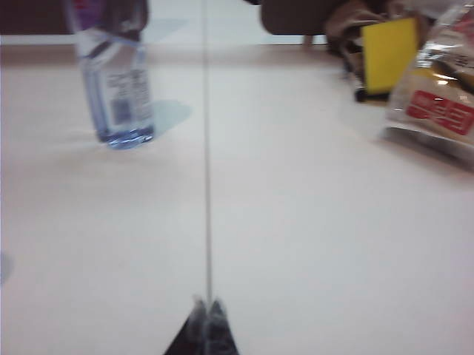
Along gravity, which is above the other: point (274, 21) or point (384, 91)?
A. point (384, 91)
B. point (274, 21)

B

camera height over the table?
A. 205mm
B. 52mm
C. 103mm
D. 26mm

A

